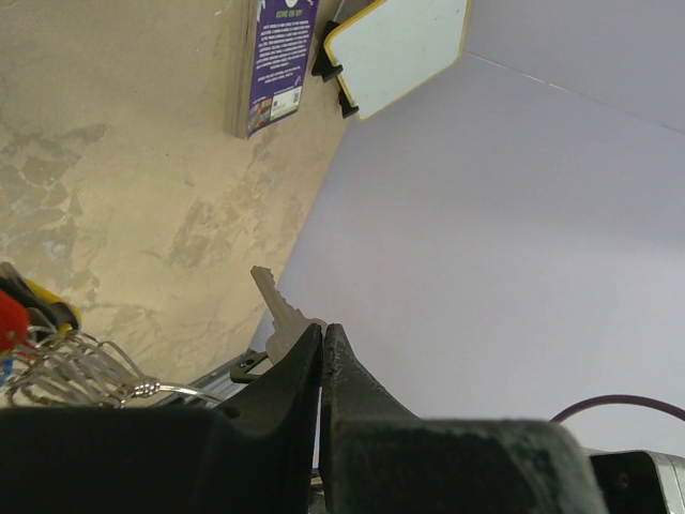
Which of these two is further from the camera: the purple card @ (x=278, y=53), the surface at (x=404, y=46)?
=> It would be the surface at (x=404, y=46).
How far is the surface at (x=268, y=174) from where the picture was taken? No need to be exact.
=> The camera is 57 cm from the surface at (x=268, y=174).
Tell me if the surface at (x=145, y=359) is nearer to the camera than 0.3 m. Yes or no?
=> No
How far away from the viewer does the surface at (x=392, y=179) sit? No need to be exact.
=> Roughly 83 cm.
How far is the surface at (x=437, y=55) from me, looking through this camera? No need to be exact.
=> 68 cm or so.
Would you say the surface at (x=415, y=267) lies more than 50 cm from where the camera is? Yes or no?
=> Yes
